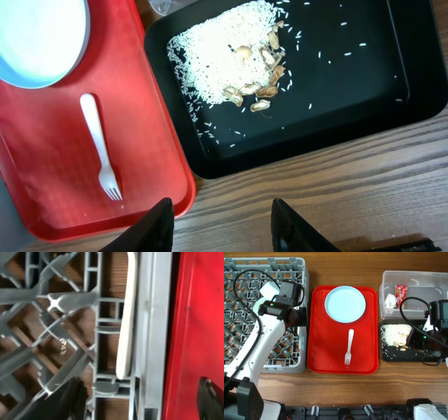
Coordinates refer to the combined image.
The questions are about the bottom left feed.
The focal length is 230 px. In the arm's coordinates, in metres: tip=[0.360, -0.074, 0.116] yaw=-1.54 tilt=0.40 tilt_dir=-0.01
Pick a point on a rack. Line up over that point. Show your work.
Rack: at (152, 287)
Going straight down, the gripper lands at: (138, 364)
Gap right in the picture ≈ 0.006 m
Gap up in the picture ≈ 0.043 m
Picture right, in the arm's axes = (cos(yaw), sin(yaw)) = (cos(-1.54), sin(-1.54)) = (0.031, -1.000)
Picture up, in the arm's axes = (-sin(yaw), cos(yaw)) = (1.000, 0.031)
Move = gap right × picture right + gap up × picture up = 0.006 × (0.031, -1.000) + 0.043 × (1.000, 0.031) = (0.043, -0.005) m
Target = tip + move = (0.360, -0.074) + (0.043, -0.005) = (0.403, -0.079) m
Length of the move = √(0.043² + (-0.005)²) = 0.043 m
Already lined up (within 0.02 m)? 0.043 ≥ 0.02, so no
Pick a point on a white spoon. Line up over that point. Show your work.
White spoon: at (127, 302)
Going straight down, the gripper lands at: (138, 364)
Gap right in the picture ≈ -0.008 m
Gap up in the picture ≈ 0.034 m
Picture right, in the arm's axes = (cos(yaw), sin(yaw)) = (cos(-1.54), sin(-1.54)) = (0.031, -1.000)
Picture up, in the arm's axes = (-sin(yaw), cos(yaw)) = (1.000, 0.031)
Move = gap right × picture right + gap up × picture up = -0.008 × (0.031, -1.000) + 0.034 × (1.000, 0.031) = (0.034, 0.009) m
Target = tip + move = (0.360, -0.074) + (0.034, 0.009) = (0.394, -0.065) m
Length of the move = √(0.034² + 0.009²) = 0.035 m
Already lined up (within 0.02 m)? 0.035 ≥ 0.02, so no
